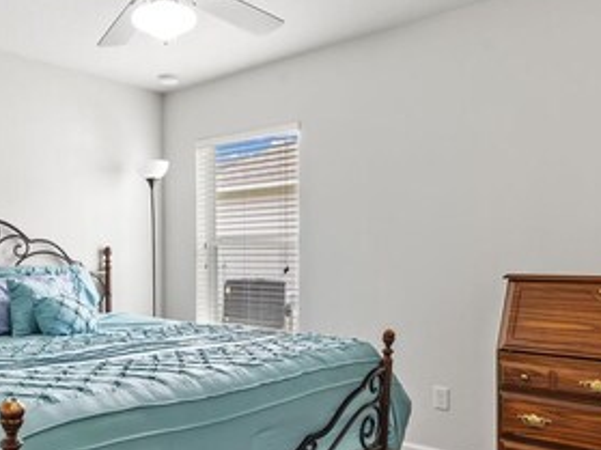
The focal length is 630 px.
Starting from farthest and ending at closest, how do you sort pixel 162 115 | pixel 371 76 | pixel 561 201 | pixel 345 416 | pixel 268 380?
pixel 162 115 → pixel 371 76 → pixel 561 201 → pixel 345 416 → pixel 268 380

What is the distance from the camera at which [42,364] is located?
2320 mm

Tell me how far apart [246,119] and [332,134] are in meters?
0.76

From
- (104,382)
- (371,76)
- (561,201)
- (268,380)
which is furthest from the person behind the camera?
(371,76)

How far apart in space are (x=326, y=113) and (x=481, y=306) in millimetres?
1566

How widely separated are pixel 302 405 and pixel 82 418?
110cm

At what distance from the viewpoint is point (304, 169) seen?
438cm

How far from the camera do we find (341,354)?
116 inches

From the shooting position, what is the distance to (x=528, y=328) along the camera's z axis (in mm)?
3124

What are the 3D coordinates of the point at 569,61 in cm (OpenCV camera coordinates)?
(128, -80, 351)

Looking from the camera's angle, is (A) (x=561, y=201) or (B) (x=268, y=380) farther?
(A) (x=561, y=201)

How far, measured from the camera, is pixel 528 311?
3.18 meters

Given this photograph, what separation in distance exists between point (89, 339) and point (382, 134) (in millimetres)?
2154

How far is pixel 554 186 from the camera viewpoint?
3.52 metres

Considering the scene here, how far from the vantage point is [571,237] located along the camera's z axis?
11.4 ft

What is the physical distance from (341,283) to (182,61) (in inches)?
73.9

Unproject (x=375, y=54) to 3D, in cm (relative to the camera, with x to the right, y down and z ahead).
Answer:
(42, -103, 411)

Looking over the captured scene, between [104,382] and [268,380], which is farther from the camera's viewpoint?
[268,380]

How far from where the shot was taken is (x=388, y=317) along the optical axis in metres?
4.00

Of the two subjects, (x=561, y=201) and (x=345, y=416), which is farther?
(x=561, y=201)

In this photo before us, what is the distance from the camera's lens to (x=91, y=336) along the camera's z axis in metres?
3.17

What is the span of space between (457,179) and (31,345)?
247 cm

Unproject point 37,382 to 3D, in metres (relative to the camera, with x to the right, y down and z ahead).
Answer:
(-0.87, 0.52, 1.95)
